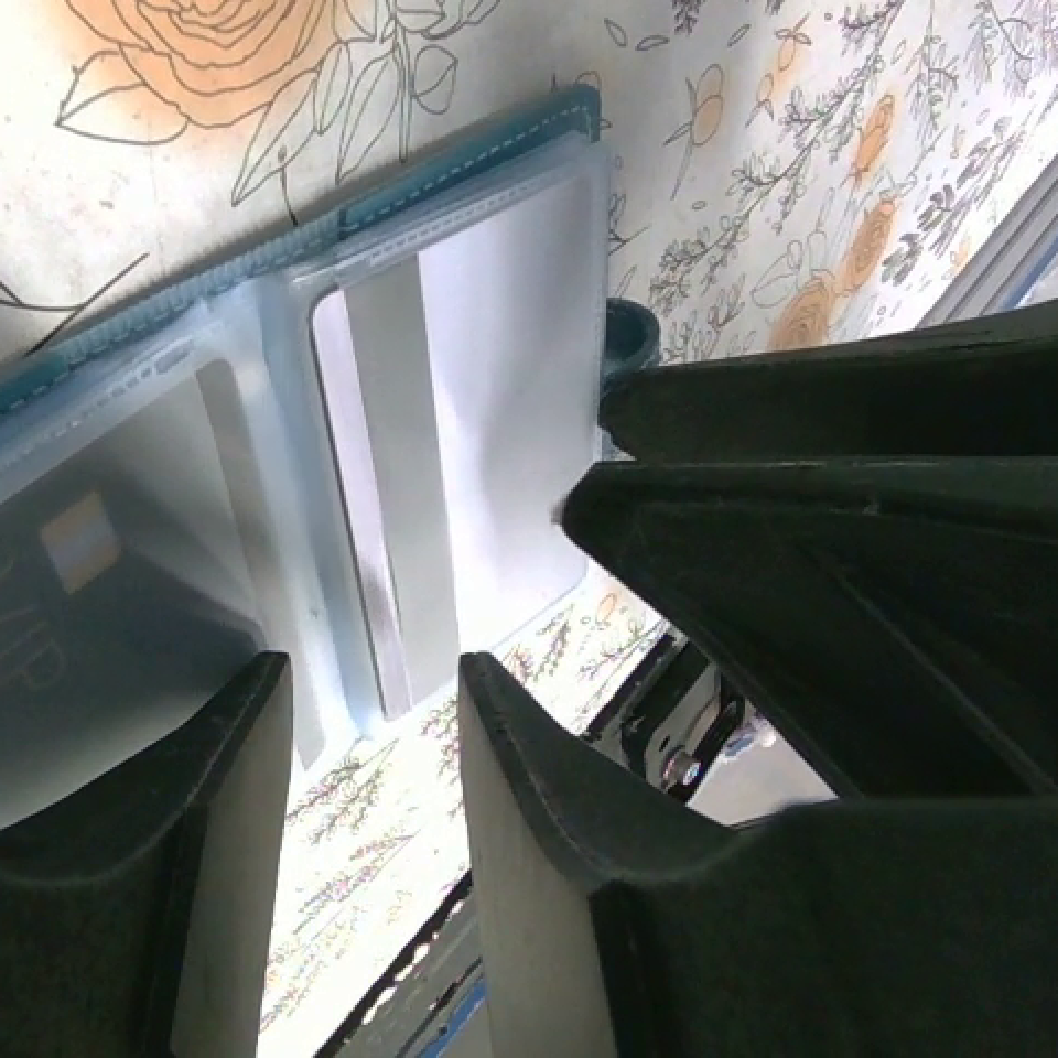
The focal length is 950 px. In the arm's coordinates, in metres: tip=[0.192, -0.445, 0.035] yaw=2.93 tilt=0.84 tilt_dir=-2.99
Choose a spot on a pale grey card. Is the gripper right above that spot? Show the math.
Pale grey card: at (488, 400)
Where the gripper would land: (336, 631)
Gap right in the picture ≈ 0.031 m
Gap up in the picture ≈ 0.033 m
Picture right, in the arm's axes = (cos(yaw), sin(yaw)) = (cos(2.93), sin(2.93)) = (-0.978, 0.210)
Picture up, in the arm's axes = (-sin(yaw), cos(yaw)) = (-0.210, -0.978)
Move = gap right · picture right + gap up · picture up = 0.031 · (-0.978, 0.210) + 0.033 · (-0.210, -0.978) = (-0.037, -0.026) m
Target = tip + move = (0.192, -0.445) + (-0.037, -0.026) = (0.155, -0.471) m
Distance to move = √((-0.037)² + (-0.026)²) = 0.045 m
Lined up (within 0.02 m)? 0.045 ≥ 0.02, so no
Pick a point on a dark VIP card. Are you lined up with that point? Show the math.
Dark VIP card: at (27, 635)
Where the gripper would land: (336, 631)
Gap right in the picture ≈ -0.048 m
Gap up in the picture ≈ 0.029 m
Picture right, in the arm's axes = (cos(yaw), sin(yaw)) = (cos(2.93), sin(2.93)) = (-0.978, 0.210)
Picture up, in the arm's axes = (-sin(yaw), cos(yaw)) = (-0.210, -0.978)
Move = gap right · picture right + gap up · picture up = -0.048 · (-0.978, 0.210) + 0.029 · (-0.210, -0.978) = (0.041, -0.038) m
Target = tip + move = (0.192, -0.445) + (0.041, -0.038) = (0.233, -0.483) m
Distance to move = √(0.041² + (-0.038)²) = 0.056 m
Lined up (within 0.02 m)? 0.056 ≥ 0.02, so no
